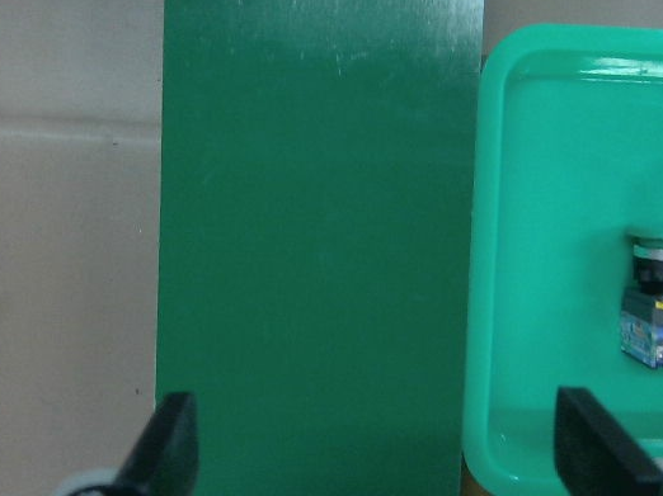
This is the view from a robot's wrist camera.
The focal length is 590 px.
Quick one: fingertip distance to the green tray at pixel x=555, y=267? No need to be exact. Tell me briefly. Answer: 23 cm in a straight line.
